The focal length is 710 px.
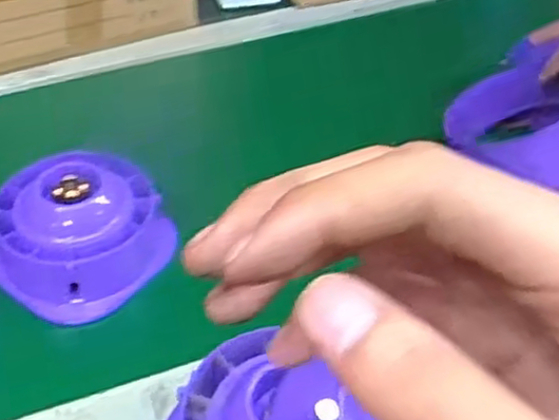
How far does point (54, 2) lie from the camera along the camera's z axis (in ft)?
2.379

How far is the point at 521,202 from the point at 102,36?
2.321ft

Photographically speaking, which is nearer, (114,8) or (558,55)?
(558,55)

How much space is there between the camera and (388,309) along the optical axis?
0.478 ft

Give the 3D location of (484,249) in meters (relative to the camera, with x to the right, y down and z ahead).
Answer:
(0.038, 0.007, 0.145)

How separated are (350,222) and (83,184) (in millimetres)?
428

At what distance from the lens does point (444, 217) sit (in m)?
0.144

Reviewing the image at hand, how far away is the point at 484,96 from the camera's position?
694mm

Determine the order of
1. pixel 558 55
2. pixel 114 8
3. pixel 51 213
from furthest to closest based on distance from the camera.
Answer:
pixel 114 8, pixel 558 55, pixel 51 213

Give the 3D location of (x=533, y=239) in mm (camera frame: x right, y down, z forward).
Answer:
(46, 5, 142)

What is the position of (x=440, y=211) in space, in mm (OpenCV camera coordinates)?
(30, 0, 144)

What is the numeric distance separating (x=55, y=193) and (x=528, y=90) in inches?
16.43

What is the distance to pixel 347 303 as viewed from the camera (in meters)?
0.147

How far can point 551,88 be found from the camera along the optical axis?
63.8cm

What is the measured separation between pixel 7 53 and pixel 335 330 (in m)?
0.689

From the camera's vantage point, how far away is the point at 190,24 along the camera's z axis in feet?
2.742

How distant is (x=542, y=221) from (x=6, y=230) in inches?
18.11

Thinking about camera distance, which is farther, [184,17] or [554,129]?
[184,17]

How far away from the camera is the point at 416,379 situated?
0.454ft

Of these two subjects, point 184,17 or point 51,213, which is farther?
point 184,17

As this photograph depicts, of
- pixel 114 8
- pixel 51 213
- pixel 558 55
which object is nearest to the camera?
pixel 51 213

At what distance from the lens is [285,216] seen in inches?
5.80

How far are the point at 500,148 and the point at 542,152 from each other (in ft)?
0.144
